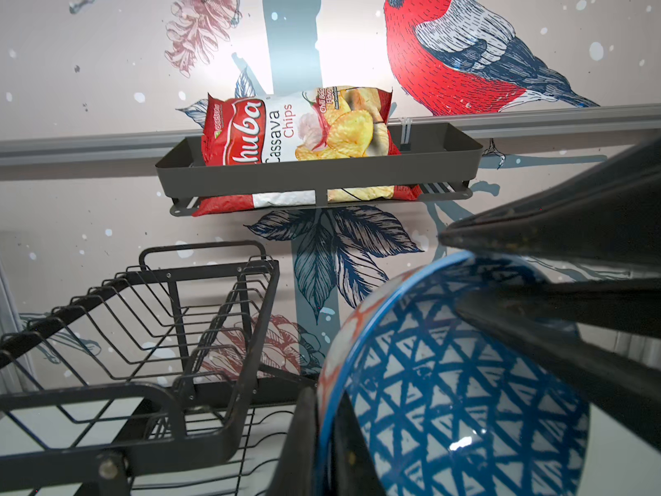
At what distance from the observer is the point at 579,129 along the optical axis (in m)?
0.444

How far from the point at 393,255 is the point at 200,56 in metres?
0.463

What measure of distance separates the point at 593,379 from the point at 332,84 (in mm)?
493

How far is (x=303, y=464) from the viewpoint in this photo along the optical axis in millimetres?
64

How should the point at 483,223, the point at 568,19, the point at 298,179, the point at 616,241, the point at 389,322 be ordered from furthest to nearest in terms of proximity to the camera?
1. the point at 568,19
2. the point at 298,179
3. the point at 389,322
4. the point at 483,223
5. the point at 616,241

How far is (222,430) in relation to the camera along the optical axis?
0.132 metres

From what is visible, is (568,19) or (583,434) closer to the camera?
(583,434)

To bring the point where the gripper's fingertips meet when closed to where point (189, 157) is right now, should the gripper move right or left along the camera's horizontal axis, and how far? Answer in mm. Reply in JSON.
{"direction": "left", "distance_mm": 212}

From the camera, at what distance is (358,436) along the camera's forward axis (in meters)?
0.073

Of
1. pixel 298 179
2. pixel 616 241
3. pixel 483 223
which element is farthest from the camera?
pixel 298 179

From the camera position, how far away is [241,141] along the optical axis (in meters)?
0.369

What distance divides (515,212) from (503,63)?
0.517 metres

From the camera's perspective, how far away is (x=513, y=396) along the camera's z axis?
0.434ft

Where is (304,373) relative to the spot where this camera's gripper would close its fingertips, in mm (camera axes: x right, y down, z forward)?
(-51, 191, 480)

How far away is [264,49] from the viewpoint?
448mm

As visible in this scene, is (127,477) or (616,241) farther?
(127,477)

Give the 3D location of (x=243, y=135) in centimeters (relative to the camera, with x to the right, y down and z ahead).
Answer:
(-11.8, -14.3, 37.0)

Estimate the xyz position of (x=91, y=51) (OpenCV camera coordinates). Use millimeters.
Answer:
(-383, -295, 428)

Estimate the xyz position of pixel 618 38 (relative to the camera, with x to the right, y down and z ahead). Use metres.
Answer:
(0.462, -0.315, 0.455)

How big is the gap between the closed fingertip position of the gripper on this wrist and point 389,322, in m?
0.044

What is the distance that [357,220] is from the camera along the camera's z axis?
0.521 m

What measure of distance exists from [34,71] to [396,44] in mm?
585

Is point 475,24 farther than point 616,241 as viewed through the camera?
Yes

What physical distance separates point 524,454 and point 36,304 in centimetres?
75.8

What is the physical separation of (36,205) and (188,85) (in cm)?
33.9

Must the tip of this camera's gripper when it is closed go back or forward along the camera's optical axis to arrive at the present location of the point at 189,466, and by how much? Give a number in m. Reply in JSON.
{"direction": "forward", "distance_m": 0.034}

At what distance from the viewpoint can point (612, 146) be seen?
0.495 m
